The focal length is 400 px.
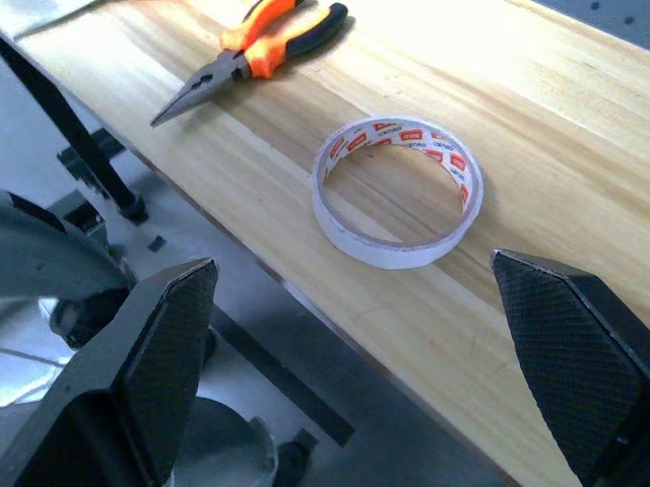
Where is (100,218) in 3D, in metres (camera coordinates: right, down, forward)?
(-0.475, -0.046, 0.852)

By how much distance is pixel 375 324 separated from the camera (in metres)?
0.19

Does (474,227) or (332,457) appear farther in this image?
(332,457)

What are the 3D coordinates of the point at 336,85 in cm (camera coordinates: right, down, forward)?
(1.0, -10.3, 26.6)

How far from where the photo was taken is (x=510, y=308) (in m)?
0.09

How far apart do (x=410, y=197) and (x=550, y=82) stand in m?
0.14

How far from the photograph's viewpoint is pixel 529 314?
0.282 feet

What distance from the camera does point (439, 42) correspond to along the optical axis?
0.949 feet

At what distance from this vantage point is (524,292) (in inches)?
3.45

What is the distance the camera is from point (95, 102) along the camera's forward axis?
0.842ft

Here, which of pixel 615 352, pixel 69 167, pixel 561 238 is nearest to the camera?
pixel 615 352

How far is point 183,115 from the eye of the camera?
0.25m

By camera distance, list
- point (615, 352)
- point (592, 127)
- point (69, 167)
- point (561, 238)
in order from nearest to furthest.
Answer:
point (615, 352), point (561, 238), point (592, 127), point (69, 167)

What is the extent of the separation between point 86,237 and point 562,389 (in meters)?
0.48

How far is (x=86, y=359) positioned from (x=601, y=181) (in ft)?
0.87

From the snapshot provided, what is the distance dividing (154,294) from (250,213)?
146mm

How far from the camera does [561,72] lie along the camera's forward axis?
0.893 ft

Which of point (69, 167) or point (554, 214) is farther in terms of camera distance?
point (69, 167)

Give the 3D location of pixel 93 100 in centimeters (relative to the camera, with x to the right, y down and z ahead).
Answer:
(-14.8, -9.1, 25.8)

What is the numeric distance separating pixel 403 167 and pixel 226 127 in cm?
11.1

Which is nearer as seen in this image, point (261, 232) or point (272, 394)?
point (261, 232)

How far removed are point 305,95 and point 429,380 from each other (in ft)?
0.61

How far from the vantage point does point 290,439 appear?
2.541 feet
